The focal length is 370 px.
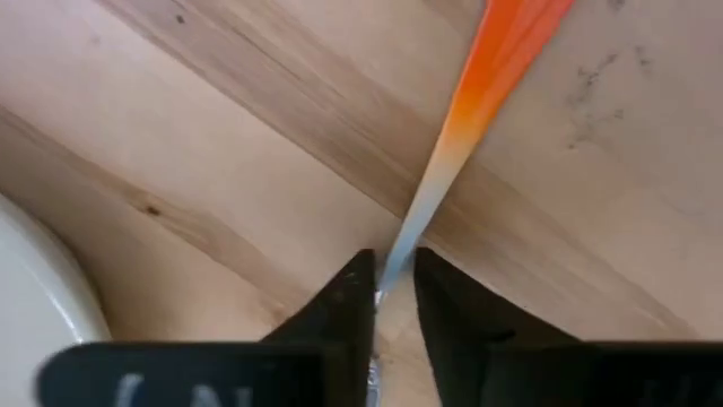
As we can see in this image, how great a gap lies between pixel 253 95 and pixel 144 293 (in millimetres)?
77

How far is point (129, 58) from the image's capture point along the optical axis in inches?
3.66

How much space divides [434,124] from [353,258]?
0.041m

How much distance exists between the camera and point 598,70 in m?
0.081

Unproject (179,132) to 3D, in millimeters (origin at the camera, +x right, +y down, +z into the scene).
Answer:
(-50, -20, 98)

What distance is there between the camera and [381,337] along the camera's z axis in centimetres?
11.4

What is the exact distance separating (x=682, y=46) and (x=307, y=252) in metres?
0.101

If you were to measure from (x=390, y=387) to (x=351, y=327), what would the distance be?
70mm

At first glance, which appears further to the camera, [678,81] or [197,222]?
[197,222]

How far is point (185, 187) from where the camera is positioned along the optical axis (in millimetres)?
104

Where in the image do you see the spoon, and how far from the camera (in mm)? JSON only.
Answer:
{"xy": [475, 107], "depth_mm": 87}

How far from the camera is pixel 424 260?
97mm

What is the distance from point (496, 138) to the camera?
89mm

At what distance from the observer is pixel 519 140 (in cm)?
8.8

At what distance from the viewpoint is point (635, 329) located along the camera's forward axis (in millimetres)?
102

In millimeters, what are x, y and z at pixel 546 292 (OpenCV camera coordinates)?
(51, 24, 101)

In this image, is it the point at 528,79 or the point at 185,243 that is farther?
the point at 185,243
